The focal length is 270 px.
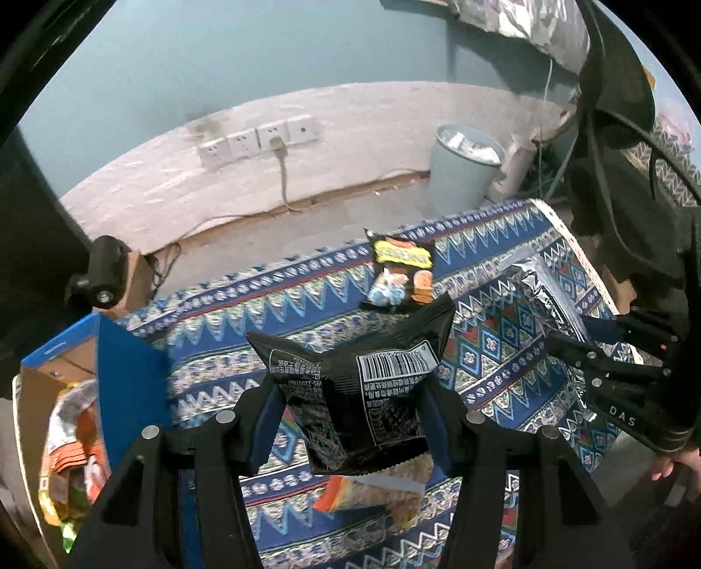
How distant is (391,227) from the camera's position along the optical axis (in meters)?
0.862

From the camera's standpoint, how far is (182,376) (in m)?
0.233

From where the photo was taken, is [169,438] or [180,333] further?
[180,333]

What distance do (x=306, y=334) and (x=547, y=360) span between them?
30.3cm

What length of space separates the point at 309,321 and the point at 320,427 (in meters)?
0.188

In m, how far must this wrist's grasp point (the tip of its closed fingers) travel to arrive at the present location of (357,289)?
0.178

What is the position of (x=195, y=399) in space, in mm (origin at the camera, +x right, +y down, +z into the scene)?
(-150, 102, 218)

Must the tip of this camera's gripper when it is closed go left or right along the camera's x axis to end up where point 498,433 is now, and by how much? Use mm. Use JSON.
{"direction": "right", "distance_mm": 46}

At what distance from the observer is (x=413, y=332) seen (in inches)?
4.23

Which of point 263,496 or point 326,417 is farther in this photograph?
point 263,496

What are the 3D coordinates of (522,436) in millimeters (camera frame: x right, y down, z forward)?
(55, 45, 64)

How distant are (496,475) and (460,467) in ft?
0.045

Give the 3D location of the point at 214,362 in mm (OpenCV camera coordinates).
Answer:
(-137, 68, 244)

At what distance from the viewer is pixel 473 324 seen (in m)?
0.297

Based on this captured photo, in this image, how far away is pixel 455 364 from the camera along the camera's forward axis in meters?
0.274

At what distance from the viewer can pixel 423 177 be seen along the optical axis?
3.188 ft

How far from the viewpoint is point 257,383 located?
243 mm

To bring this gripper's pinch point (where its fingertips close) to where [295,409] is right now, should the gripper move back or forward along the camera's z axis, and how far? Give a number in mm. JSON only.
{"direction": "back", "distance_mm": 30}

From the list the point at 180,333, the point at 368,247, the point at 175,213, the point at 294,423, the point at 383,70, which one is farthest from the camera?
the point at 175,213

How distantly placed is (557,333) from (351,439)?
17.1 centimetres

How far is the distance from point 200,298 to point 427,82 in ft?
2.803

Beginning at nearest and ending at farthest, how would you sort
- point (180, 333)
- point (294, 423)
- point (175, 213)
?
point (294, 423), point (180, 333), point (175, 213)

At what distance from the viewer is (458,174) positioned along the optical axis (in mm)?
707

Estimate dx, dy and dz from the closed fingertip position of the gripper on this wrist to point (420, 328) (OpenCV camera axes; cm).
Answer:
(3.0, -2.1, -2.2)

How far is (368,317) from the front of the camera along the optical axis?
11.52 inches
